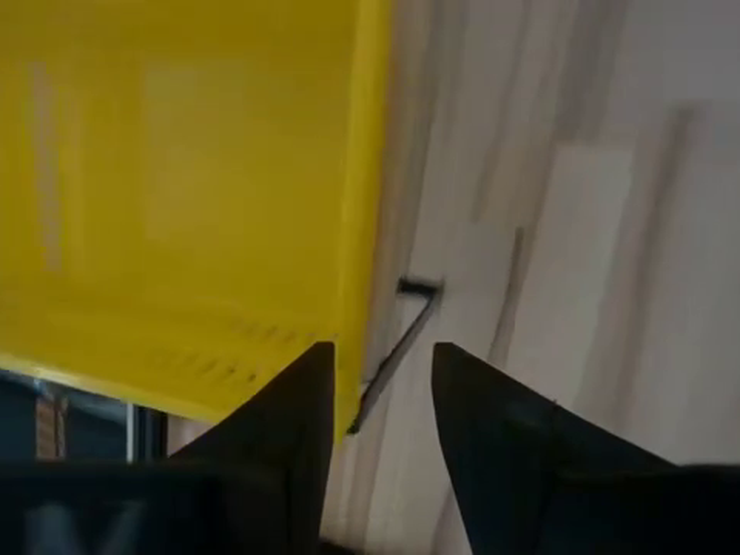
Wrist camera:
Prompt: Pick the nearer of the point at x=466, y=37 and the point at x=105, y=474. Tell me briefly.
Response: The nearer one is the point at x=105, y=474.

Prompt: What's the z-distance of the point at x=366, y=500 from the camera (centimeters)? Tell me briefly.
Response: The point at x=366, y=500 sits about 37.2 centimeters away.

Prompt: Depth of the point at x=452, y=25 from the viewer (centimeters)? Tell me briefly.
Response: It's 28.6 centimeters away.

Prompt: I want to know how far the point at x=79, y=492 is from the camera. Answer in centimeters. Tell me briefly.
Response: About 3.3 centimeters from the camera.

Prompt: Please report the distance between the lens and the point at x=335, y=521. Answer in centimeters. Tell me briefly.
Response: Depth: 38.4 centimeters.

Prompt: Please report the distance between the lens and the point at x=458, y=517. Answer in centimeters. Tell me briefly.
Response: 34.4 centimeters.

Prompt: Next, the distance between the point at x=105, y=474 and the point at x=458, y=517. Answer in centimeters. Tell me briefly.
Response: Roughly 35.3 centimeters in a straight line.

